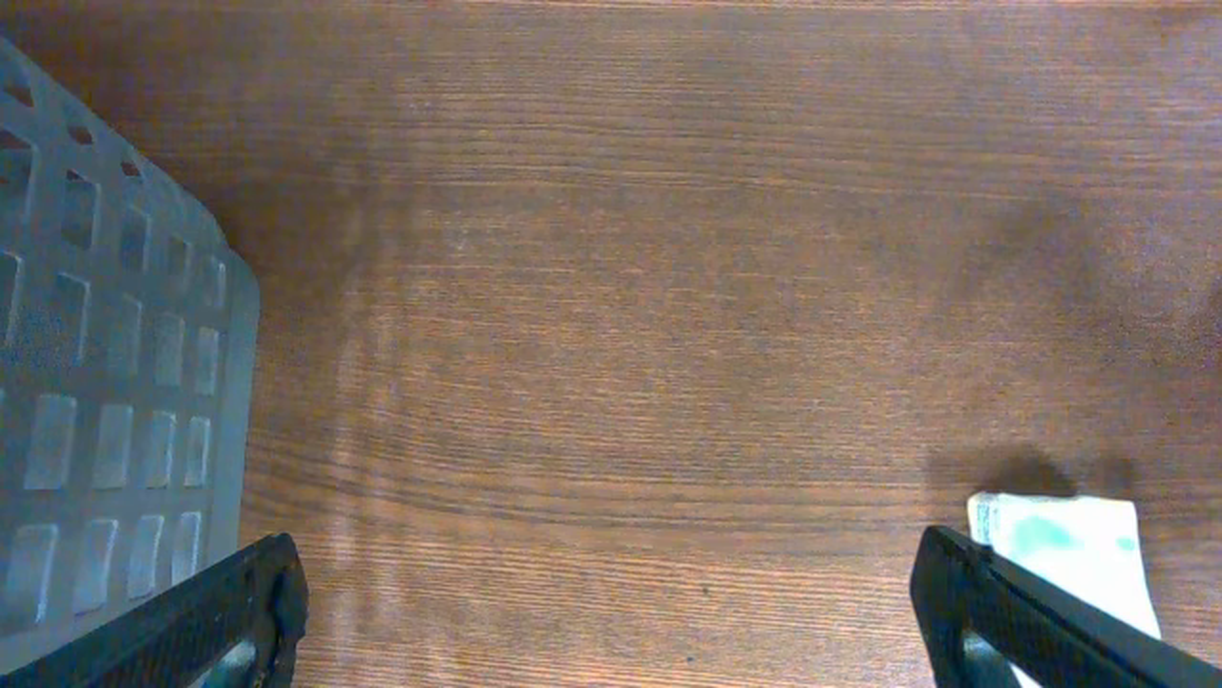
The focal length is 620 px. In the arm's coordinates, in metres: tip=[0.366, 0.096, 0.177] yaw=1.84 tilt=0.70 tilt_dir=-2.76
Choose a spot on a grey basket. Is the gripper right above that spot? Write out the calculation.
Grey basket: at (128, 289)
Spot straight below the gripper: (649, 521)
Error right in the image ≈ -0.179 m
Error up in the image ≈ 0.080 m
Image right, in the arm's axes = (cos(yaw), sin(yaw)) = (cos(1.84), sin(1.84)) = (-0.266, 0.964)
Image up, in the arm's axes = (-sin(yaw), cos(yaw)) = (-0.964, -0.266)
Move = error right * image right + error up * image up = -0.179 * (-0.266, 0.964) + 0.080 * (-0.964, -0.266) = (-0.030, -0.194) m
Goal = tip + move = (0.366, 0.096) + (-0.030, -0.194) = (0.336, -0.098) m
Distance to move = sqrt((-0.030)^2 + (-0.194)^2) = 0.196 m
Lined up (within 0.02 m)? 0.196 >= 0.02, so no
